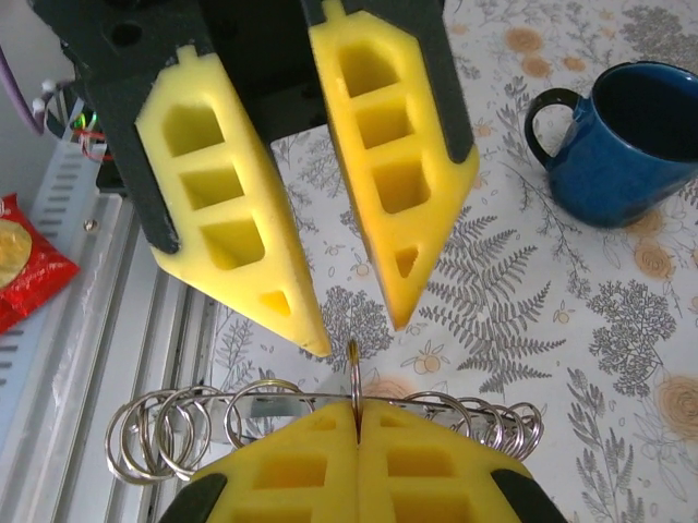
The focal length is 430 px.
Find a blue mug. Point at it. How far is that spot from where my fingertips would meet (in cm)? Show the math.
Where the fingertips would meet: at (357, 423), depth ≈ 9.3 cm
Blue mug: at (627, 143), depth ≈ 25.5 cm
Forward = object depth - fingertip depth = 25.5 - 9.3 = 16.2 cm
Right of the fingertips ≈ 16.6 cm
Down from the fingertips ≈ -10.7 cm
Total distance = √(forward² + right² + down²) = √(16.2² + 16.6² + (-10.7)²) = 25.5 cm
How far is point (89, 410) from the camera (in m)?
0.263
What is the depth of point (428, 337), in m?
0.288
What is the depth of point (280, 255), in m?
0.085
